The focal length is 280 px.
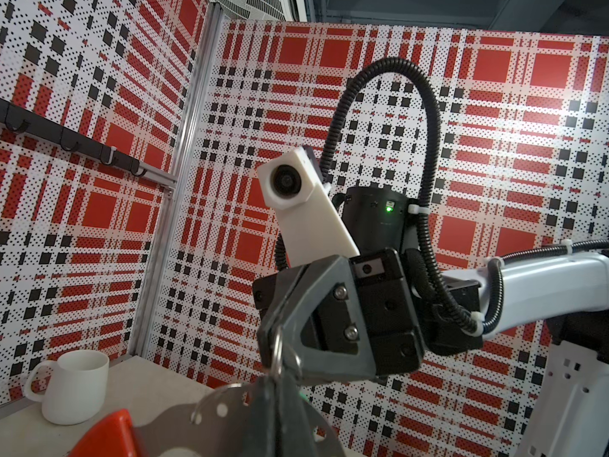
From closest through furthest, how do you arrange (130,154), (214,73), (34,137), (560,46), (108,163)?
(34,137) → (108,163) → (130,154) → (560,46) → (214,73)

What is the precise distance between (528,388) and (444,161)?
0.479 metres

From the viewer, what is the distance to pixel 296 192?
186 mm

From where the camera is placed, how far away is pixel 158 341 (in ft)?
2.576

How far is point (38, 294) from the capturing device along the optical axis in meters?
0.495

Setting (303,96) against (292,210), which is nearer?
(292,210)

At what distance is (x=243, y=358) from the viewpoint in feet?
2.444

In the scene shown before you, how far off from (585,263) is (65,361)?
0.764 meters

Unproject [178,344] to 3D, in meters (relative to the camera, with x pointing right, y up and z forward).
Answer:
(-0.361, -0.307, 0.775)

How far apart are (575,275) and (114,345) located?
90.8 centimetres

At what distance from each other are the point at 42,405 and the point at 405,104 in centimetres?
93.5

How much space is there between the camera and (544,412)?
37.6 centimetres

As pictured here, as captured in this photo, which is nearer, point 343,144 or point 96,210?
point 96,210

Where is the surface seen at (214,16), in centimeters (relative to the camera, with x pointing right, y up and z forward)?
(-26.0, 56.5, 78.8)

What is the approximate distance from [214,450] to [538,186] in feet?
2.584

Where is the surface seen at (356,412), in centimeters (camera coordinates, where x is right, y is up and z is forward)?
(11.7, -40.9, 69.7)

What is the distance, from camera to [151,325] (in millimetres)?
788

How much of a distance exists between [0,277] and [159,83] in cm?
49.9

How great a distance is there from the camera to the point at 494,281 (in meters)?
0.310

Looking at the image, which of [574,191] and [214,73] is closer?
[574,191]

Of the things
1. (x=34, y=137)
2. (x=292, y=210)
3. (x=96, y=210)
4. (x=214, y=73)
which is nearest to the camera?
(x=292, y=210)

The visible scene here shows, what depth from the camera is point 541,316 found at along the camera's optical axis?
326mm

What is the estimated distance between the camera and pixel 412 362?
16.7 cm
